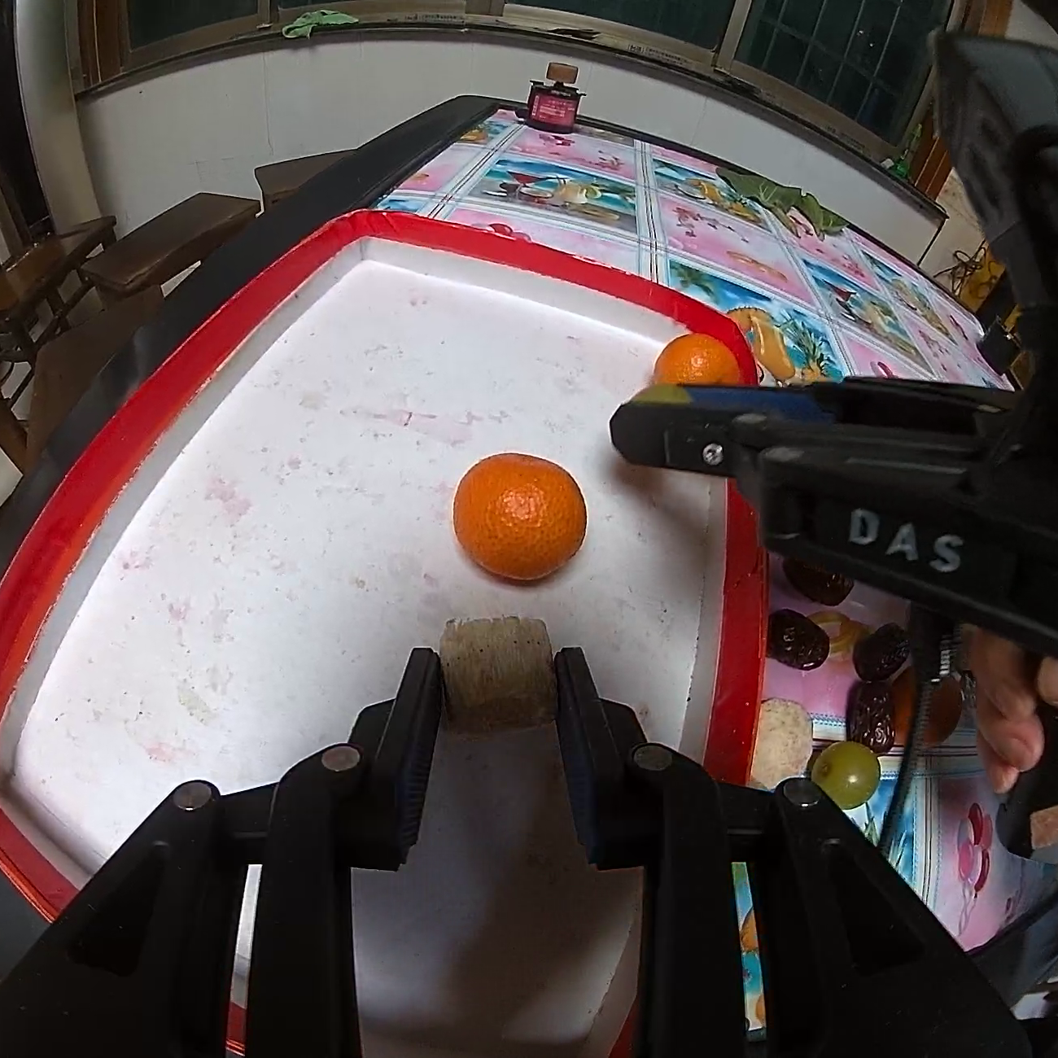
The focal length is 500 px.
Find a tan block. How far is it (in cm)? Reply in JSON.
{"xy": [495, 674], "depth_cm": 11.0}
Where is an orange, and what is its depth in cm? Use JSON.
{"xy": [521, 517], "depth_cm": 12.6}
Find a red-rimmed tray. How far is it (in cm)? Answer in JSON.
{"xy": [390, 224], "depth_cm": 21.4}
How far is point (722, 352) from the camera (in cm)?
17.7
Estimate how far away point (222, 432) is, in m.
0.164
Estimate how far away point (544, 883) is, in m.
0.106
